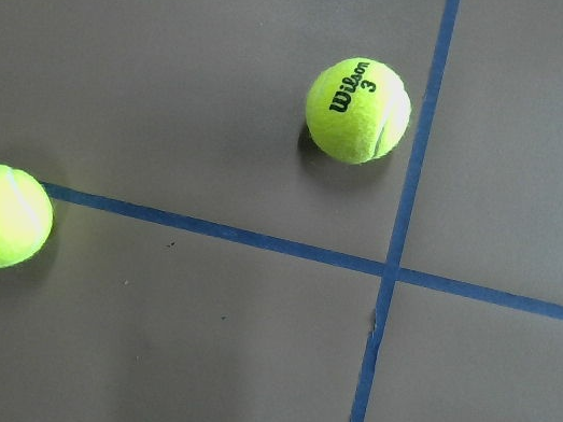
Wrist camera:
Q1. From the viewpoint of this shot, is the point at (x=259, y=225) under 30 centimetres away?
A1. no

Q2. From the viewpoint of this shot, is the point at (x=159, y=37) under 70 centimetres away?
A2. yes

Q3. Roughly how far is the point at (x=545, y=108) from the point at (x=85, y=341) in the actual scene?
A3. It's about 37.8 centimetres.

Q4. distance camera the point at (x=85, y=341)
A4. 35.9 centimetres.

Q5. What distance separates the point at (x=149, y=18) from the camera?
A5. About 37.6 centimetres.

